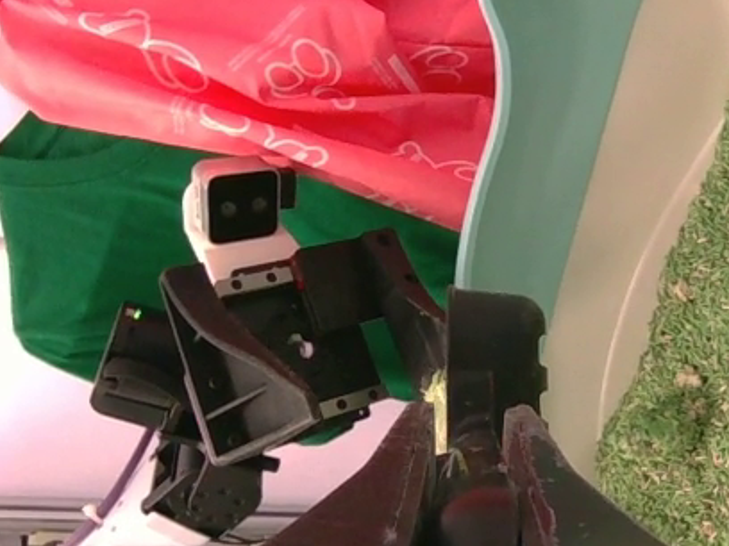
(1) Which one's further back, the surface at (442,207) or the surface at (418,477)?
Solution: the surface at (442,207)
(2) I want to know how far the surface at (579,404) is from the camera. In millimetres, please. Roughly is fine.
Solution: 457 mm
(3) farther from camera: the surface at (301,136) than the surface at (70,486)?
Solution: no
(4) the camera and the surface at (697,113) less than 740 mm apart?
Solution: yes
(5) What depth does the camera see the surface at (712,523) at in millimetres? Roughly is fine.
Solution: 371 mm
